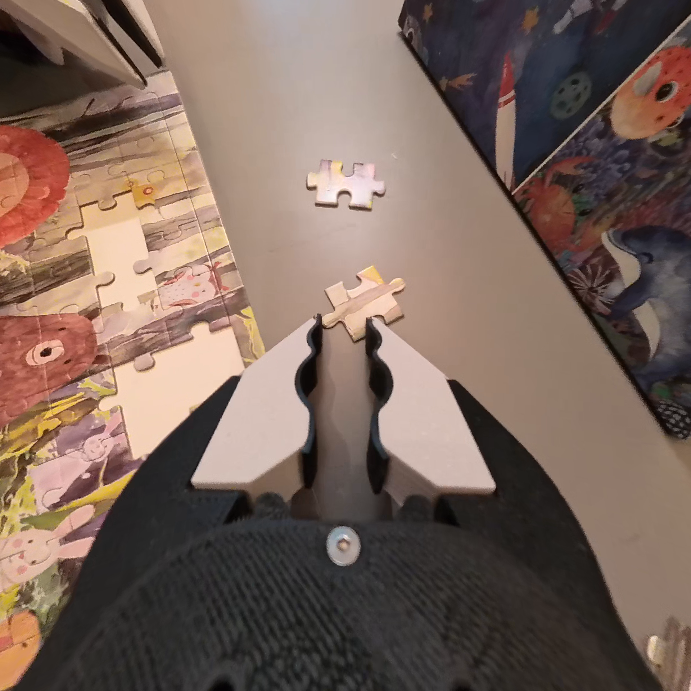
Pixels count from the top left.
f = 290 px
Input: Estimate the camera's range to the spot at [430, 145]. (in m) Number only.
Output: 0.183
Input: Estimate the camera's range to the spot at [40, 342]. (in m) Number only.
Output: 0.152
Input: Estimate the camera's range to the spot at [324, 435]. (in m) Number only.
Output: 0.144
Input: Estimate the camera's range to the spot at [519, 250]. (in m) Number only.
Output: 0.167
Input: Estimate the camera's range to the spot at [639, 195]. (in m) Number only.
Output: 0.126
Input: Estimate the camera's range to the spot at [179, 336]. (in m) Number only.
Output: 0.154
